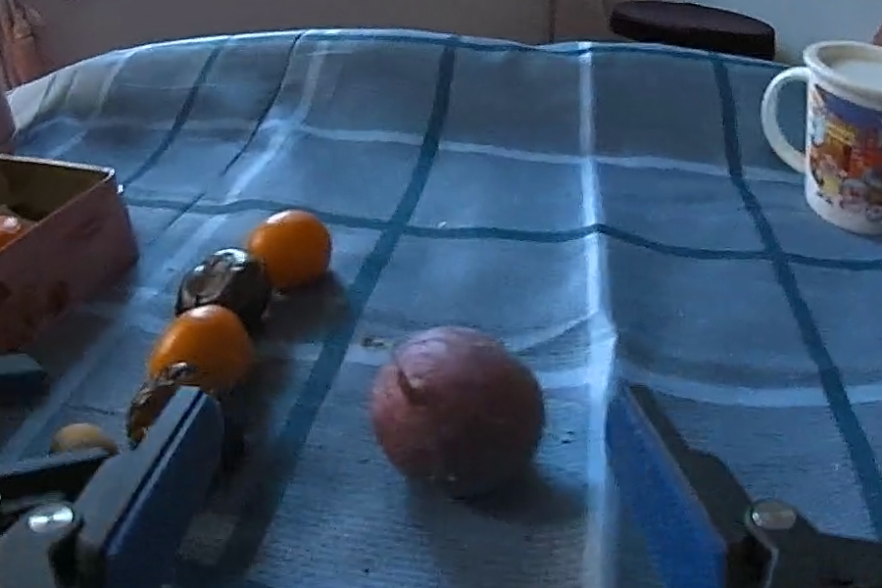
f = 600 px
To correct an aim that landed on the printed mug when the pink fruit at pixel (x=456, y=407) was the target, which way in the image should it move, right or left?
Answer: Left
Suppose the image is cut in two down the middle and only the left piece is saved. Is the printed mug in the saved piece?
Answer: No
An arm moving in from the image's left side grabs the first object it reaches horizontally. Which is it, the pink fruit at pixel (x=456, y=407) or the dark wrinkled fruit at pixel (x=232, y=278)?
Answer: The dark wrinkled fruit
Is a leftward sweep from the image centre the one that risks meeting the dark wrinkled fruit at pixel (x=232, y=278)?
Answer: Yes
If you set aside whichever of the dark wrinkled fruit at pixel (x=232, y=278) and the pink fruit at pixel (x=456, y=407) is farther from the camera, is the pink fruit at pixel (x=456, y=407) what remains?
Answer: Yes
